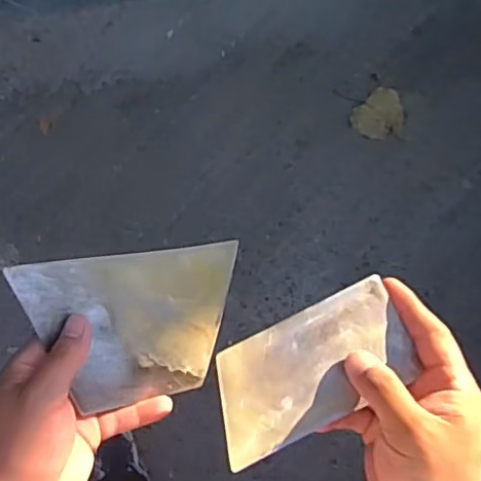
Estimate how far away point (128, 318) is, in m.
0.428
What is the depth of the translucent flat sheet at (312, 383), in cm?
39.5
